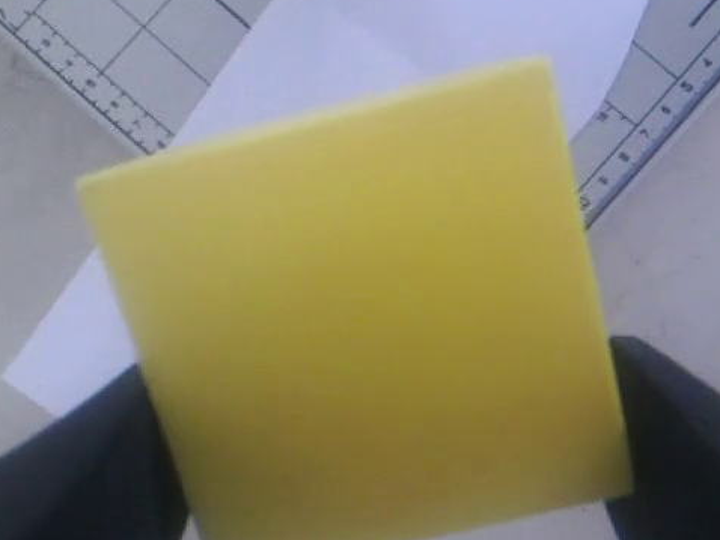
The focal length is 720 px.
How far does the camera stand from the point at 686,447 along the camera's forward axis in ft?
0.295

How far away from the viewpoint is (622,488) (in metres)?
0.105

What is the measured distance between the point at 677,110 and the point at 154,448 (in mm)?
197

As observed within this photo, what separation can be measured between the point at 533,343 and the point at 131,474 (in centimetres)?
5.7

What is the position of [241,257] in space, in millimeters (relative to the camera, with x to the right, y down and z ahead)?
(-16, -2, 99)

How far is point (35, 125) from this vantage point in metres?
0.279

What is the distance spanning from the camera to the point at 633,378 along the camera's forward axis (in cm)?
10.6

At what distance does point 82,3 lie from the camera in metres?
0.243

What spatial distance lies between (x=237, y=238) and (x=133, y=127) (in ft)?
0.517

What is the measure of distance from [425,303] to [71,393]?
0.170 m

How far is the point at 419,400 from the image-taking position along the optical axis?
102mm

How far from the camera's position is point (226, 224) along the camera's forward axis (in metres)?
0.099

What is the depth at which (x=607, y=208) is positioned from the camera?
9.07 inches

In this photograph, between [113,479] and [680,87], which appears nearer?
[113,479]

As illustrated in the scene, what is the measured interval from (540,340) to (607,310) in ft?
0.571

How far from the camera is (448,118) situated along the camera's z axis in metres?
0.097

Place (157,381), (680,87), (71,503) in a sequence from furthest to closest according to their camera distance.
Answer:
(680,87) > (157,381) > (71,503)

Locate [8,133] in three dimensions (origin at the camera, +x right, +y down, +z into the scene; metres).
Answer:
(-0.132, -0.052, 0.280)

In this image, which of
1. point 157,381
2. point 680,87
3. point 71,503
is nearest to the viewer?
point 71,503

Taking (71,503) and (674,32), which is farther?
(674,32)

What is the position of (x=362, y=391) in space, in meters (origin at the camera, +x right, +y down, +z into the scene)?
(0.000, 0.017, 0.102)

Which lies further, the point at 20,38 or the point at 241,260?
the point at 20,38
